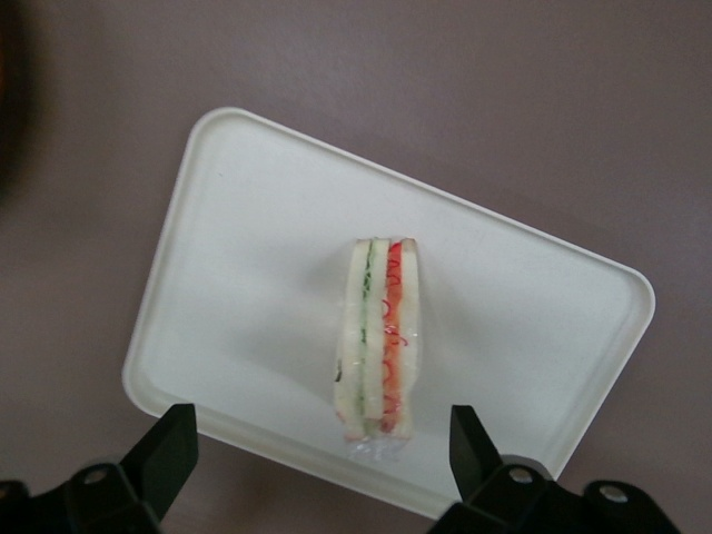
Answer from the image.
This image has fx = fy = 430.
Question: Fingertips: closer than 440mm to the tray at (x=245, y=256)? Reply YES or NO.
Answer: YES

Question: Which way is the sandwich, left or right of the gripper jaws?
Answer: right

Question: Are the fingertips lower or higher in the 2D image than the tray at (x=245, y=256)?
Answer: lower

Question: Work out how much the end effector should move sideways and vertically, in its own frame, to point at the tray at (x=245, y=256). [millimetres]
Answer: left 78, up 35

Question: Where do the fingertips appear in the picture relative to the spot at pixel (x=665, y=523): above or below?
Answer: above

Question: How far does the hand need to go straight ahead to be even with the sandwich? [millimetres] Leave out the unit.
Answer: 118

